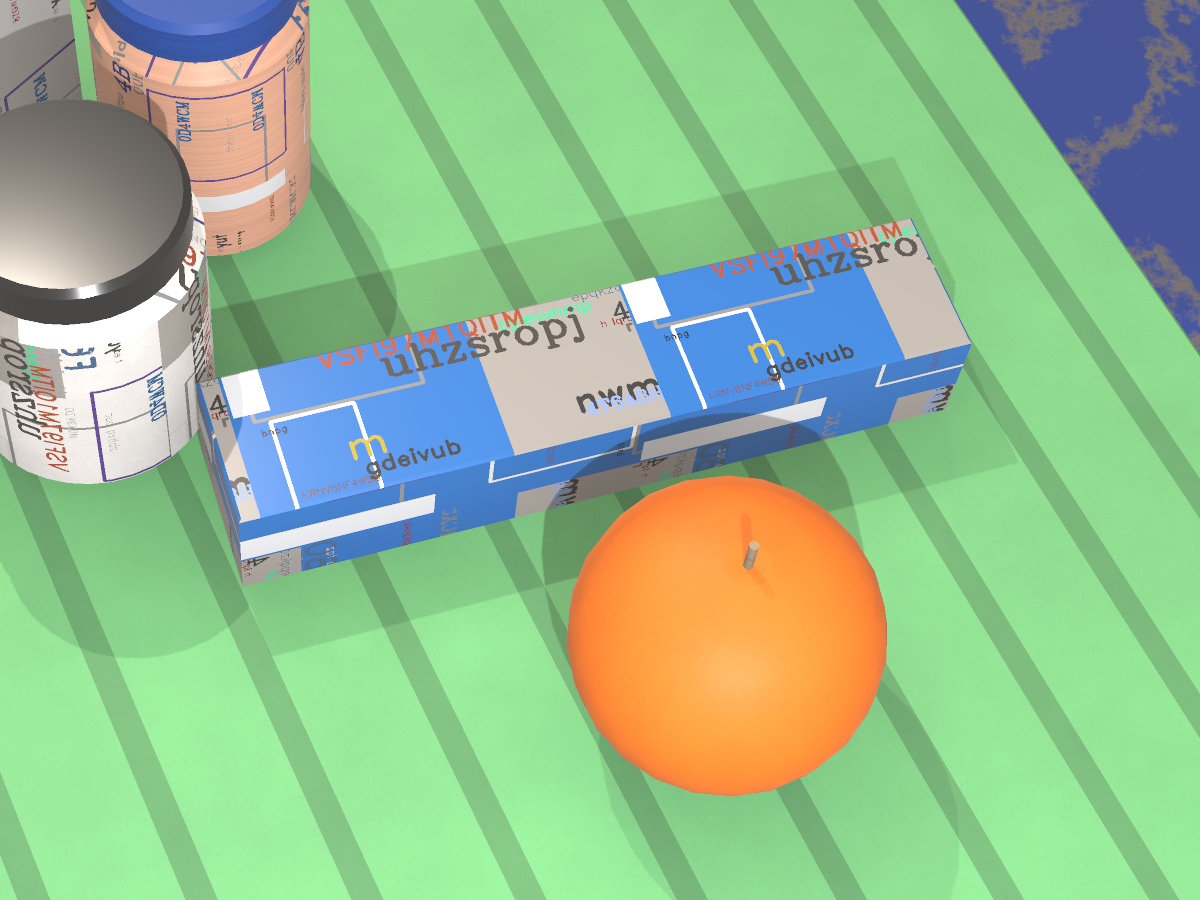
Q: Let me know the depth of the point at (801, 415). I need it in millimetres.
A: about 705 millimeters
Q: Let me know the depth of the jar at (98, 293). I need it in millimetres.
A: about 616 millimeters
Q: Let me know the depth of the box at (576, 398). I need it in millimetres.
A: about 679 millimeters
